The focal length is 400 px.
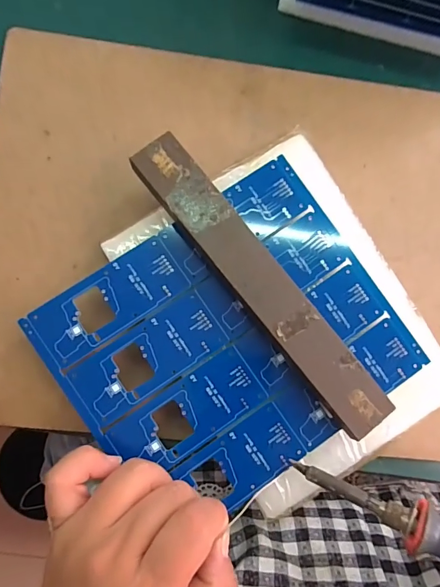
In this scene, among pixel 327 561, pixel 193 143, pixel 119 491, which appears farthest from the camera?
pixel 193 143

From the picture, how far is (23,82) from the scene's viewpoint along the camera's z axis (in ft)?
0.972

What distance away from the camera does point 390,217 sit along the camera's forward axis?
0.288 metres

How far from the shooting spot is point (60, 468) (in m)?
0.188

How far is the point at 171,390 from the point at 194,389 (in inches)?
0.53

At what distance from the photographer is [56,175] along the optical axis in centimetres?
28.5

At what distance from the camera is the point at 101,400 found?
0.234m

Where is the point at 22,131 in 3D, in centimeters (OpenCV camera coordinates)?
(-13.0, -10.5, 29.0)

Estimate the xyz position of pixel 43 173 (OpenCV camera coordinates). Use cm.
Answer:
(-11.5, -7.7, 28.5)

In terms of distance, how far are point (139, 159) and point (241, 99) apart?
100 mm

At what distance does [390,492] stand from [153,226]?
0.252 meters

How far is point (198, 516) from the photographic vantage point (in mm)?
171

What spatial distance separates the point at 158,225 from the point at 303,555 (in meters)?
0.228

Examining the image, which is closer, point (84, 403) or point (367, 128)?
point (84, 403)

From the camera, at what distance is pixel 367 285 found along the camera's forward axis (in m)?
0.253

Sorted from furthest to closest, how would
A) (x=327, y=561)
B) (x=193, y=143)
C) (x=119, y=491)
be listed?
(x=193, y=143) → (x=327, y=561) → (x=119, y=491)

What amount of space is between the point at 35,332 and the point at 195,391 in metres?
0.100

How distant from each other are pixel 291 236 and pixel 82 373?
0.500 feet

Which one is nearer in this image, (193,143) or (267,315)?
(267,315)

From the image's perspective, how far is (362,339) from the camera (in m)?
0.246

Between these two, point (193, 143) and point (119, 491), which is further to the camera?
point (193, 143)

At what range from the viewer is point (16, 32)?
30.4cm

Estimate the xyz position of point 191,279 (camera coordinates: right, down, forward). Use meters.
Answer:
(-0.017, -0.007, 0.252)
